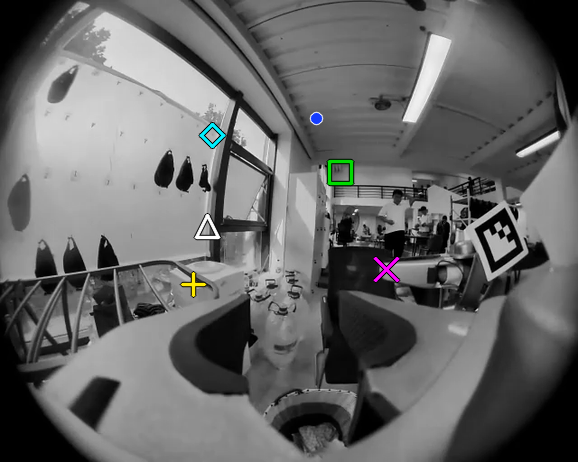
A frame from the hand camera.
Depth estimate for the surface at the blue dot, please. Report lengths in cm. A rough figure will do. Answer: 176
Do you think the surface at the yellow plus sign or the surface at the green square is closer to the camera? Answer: surface at the yellow plus sign
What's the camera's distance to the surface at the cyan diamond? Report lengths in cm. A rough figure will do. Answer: 101
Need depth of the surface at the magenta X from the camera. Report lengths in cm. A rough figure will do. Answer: 16
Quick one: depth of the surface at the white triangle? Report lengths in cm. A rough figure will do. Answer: 110
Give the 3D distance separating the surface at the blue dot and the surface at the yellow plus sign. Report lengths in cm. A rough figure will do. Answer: 248
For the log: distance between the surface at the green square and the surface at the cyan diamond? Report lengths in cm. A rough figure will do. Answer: 691
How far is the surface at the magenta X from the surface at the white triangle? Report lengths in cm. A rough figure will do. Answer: 129
